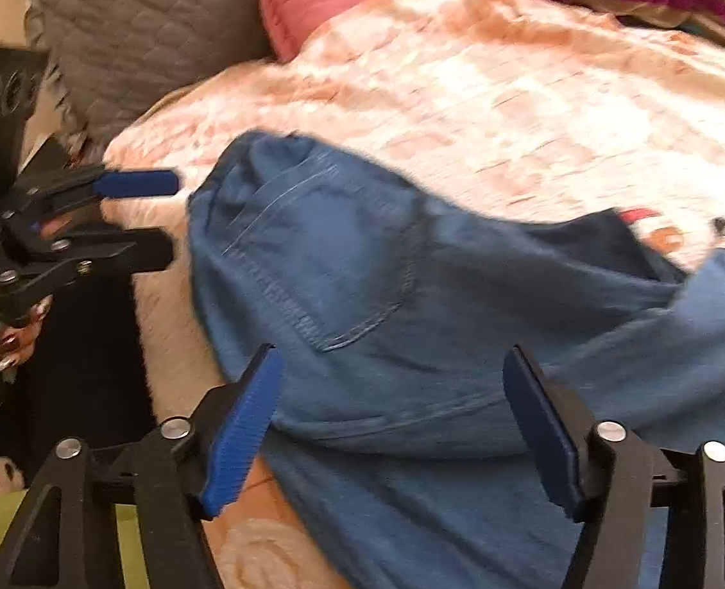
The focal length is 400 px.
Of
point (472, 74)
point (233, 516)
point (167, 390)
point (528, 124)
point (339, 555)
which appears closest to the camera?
point (339, 555)

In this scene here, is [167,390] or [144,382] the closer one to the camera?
[167,390]

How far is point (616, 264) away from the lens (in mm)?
183

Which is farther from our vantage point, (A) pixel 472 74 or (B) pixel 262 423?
(A) pixel 472 74

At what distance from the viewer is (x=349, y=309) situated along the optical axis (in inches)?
8.16

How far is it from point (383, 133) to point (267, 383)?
305mm

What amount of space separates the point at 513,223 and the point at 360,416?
153mm

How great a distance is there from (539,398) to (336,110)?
0.398m

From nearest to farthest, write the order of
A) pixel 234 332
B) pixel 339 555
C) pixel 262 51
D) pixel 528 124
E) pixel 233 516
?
pixel 339 555
pixel 233 516
pixel 234 332
pixel 528 124
pixel 262 51

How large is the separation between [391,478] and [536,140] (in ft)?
0.965

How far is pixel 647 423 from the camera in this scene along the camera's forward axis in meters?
0.127

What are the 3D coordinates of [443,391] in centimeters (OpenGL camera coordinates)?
(3.6, -4.4, -17.1)

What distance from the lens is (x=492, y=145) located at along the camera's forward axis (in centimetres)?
30.9

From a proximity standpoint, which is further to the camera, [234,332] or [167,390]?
[167,390]

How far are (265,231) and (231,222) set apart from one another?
2.8 centimetres

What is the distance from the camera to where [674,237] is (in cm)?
20.4

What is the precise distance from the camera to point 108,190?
198 millimetres

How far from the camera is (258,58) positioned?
587 millimetres

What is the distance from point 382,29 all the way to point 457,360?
48.3 centimetres

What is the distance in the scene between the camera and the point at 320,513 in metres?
0.143

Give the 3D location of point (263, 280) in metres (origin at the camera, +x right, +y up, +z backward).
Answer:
(-0.055, 0.007, -0.214)

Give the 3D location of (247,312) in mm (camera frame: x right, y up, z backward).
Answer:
(-59, -10, -200)

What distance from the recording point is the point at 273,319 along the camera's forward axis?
20.3 cm
